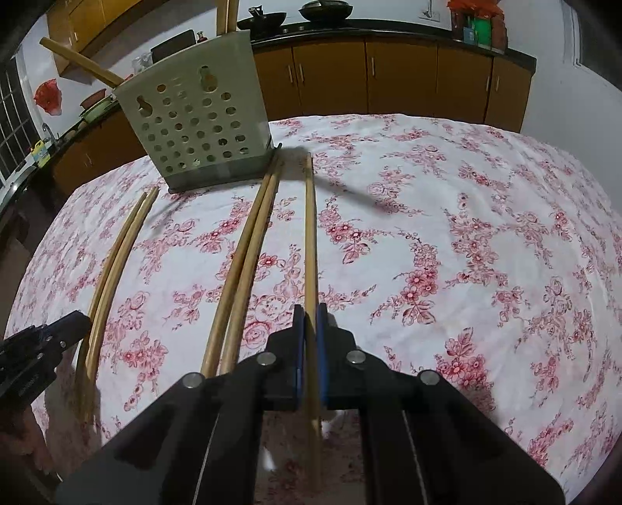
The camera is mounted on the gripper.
depth reading for the point at x=198, y=197 = 0.22 meters
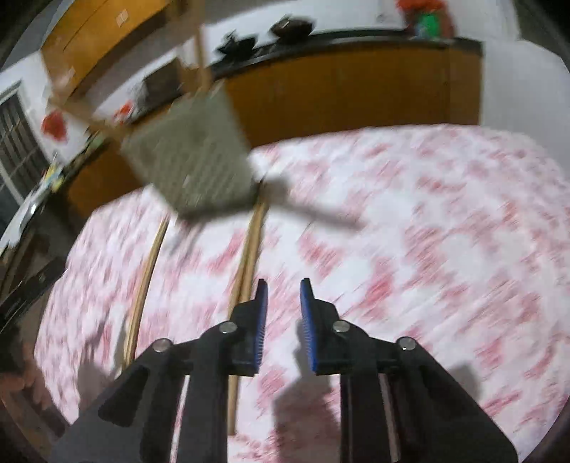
depth reading for the point at x=145, y=339 = 0.18 meters
